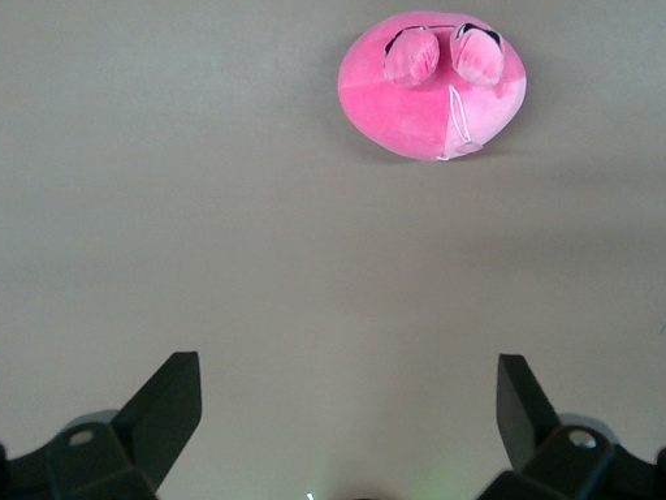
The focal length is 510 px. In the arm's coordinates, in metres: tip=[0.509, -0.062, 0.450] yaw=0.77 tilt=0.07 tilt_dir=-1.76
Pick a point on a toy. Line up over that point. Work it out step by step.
Toy: pixel (431, 86)
Going straight down, the gripper lands at: (394, 196)
Error right in the picture ~ 0.041 m
Error up in the picture ~ 0.120 m
Picture right, in the arm's axes = (cos(yaw), sin(yaw)) = (cos(0.77), sin(0.77)) = (0.718, 0.696)
Picture up, in the arm's axes = (-sin(yaw), cos(yaw)) = (-0.696, 0.718)
Move = error right * picture right + error up * picture up = 0.041 * (0.718, 0.696) + 0.120 * (-0.696, 0.718) = (-0.054, 0.115) m
Target = tip + move = (0.509, -0.062) + (-0.054, 0.115) = (0.455, 0.053) m
Distance to move = sqrt((-0.054)**2 + 0.115**2) = 0.127 m
Lined up before moving (within 0.02 m)? 0.127 >= 0.02, so no
